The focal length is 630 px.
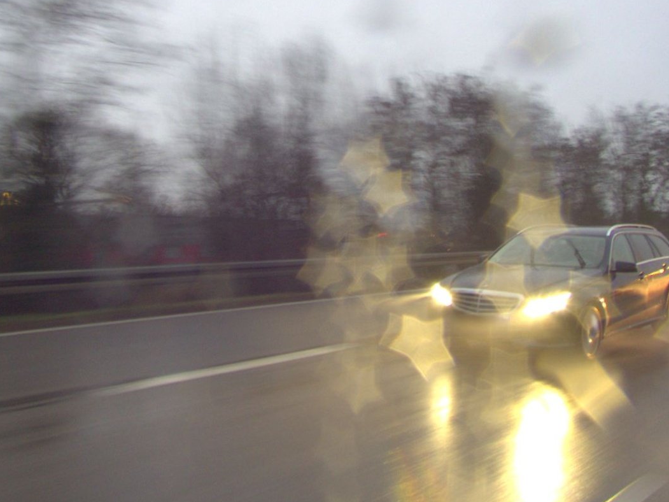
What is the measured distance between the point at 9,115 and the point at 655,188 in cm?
4091

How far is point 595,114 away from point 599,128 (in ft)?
2.46

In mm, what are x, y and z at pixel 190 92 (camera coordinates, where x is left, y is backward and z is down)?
(3885, -16418, -4074)

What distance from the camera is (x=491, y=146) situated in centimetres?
2462

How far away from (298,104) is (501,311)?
1179cm

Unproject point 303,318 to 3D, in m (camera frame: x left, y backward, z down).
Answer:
(0.51, -9.85, 1.01)

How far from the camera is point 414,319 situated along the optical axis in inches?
401

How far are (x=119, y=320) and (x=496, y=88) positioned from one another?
2020cm

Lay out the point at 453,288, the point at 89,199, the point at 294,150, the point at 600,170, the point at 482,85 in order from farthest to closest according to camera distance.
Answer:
the point at 600,170
the point at 482,85
the point at 294,150
the point at 89,199
the point at 453,288

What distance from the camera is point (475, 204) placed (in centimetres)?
2236

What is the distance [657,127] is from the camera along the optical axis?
39120mm

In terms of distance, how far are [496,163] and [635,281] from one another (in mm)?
16228

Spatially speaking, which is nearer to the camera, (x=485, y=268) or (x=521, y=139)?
(x=485, y=268)

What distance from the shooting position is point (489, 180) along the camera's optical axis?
2672cm

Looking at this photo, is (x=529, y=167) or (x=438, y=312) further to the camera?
(x=529, y=167)

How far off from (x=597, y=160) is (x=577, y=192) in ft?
9.69

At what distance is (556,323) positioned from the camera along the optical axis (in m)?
7.21

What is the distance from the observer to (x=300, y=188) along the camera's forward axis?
19.3 m

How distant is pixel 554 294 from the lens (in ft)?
24.5

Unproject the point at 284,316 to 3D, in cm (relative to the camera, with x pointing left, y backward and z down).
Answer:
(81, -996, 99)

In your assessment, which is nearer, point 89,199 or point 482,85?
point 89,199

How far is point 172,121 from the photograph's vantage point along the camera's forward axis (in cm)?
1923

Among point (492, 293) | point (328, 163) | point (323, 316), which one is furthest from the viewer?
point (328, 163)
